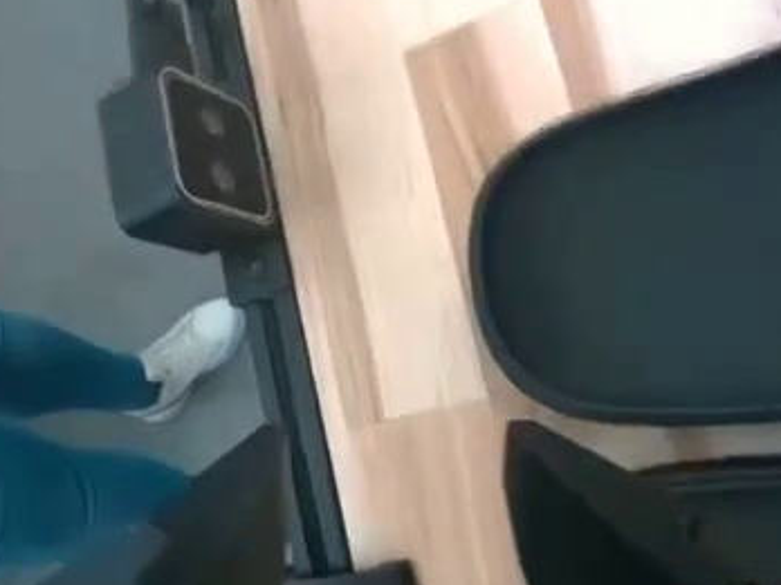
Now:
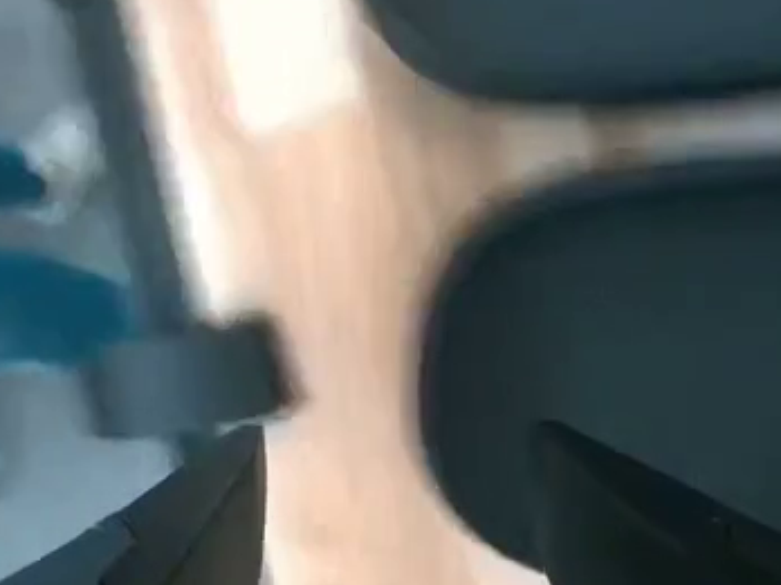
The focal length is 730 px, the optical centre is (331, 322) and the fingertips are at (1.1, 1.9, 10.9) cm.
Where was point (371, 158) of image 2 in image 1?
[491, 443]
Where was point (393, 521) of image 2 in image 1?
out of view
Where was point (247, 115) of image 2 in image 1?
[390, 410]
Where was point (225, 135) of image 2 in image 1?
[370, 421]
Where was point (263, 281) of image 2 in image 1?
[406, 537]
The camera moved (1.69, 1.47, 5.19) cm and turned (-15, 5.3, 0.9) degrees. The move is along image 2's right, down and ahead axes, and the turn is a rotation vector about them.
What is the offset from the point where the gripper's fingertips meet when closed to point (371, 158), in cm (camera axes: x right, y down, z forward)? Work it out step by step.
In image 1: (491, 443)
Lens distortion: small
Corrected for the turn = (491, 443) rotated by (15, -5.3, -0.9) degrees = (420, 248)
Shift in y = 248 - 158 = 90 px
Pixels from centre = 248 - 322 = -74 px
Depth = (focal length × move down - pixels from centre × move ahead) / shift = (730 × 1.47 - (-74) × 5.19) / 90 = (1073.1 - (-384.06)) / 90 = 1457.16 / 90 = 16.2 cm
Right of the camera = (x - centre x) × depth / focal length = (371 - 331) × 16.2 / 730 = 0.9 cm
Down from the camera = (y - centre y) × depth / focal length = (158 - 322) × 16.2 / 730 = -3.6 cm
Offset = (right, down, depth) - fingertips = (0.9, -3.6, 16.2) - (1.1, 1.9, 10.9) = (-0.2, -5.5, 5.3) cm
Is that point where the fingertips would close? no
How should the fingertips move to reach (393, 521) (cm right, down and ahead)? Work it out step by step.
In image 1: out of view, so can't triangulate
Depth by eye ≈ 16.8 cm
Right of the camera = (x - centre x) × depth / focal length = (393 - 331) × 16.8 / 730 = 1.4 cm
Down from the camera = (y - centre y) × depth / focal length = (521 - 322) × 16.8 / 730 = 4.6 cm
Offset = (right, down, depth) - fingertips = (1.4, 4.6, 16.8) - (1.1, 1.9, 10.9) = (0.3, 2.7, 5.9) cm
Is that point where the fingertips would close? no
